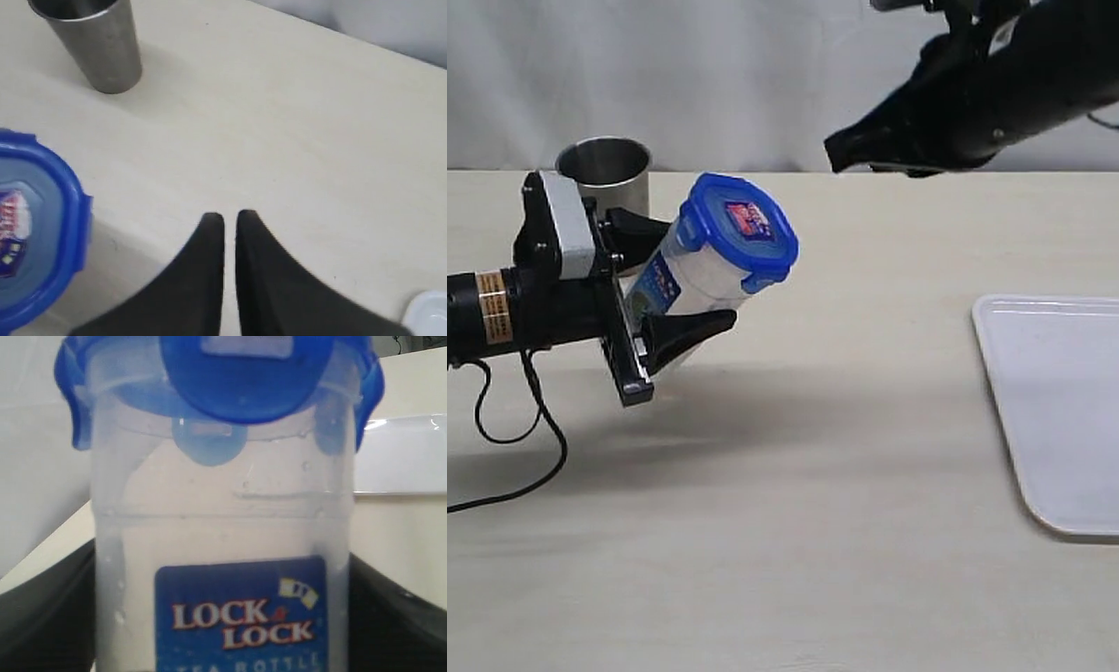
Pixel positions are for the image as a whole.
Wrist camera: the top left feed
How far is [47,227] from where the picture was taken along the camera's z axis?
17.0 centimetres

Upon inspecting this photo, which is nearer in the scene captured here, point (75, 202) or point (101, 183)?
point (75, 202)

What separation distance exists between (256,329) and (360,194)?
32.4cm

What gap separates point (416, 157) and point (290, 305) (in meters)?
0.367

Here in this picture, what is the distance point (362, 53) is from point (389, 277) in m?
0.252

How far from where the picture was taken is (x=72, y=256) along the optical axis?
170mm

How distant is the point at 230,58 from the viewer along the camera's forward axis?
439mm

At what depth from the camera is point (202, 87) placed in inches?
16.57

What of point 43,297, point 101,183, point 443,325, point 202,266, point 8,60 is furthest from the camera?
point 8,60

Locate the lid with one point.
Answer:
(14, 249)

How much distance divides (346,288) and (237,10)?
34.4cm

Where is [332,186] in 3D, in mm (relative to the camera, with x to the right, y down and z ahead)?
(106, 18, 371)

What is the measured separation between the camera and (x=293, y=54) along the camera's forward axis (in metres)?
0.441

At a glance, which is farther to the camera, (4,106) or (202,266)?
(4,106)

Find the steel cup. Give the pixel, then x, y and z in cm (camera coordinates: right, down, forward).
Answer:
(92, 32), at (-11.3, -11.6, 31.9)

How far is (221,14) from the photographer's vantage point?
46.9cm

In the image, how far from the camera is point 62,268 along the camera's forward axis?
0.547 feet

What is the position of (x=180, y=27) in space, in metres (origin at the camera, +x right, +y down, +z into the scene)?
(-0.054, -0.174, 0.459)

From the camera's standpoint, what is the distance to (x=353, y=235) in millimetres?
351
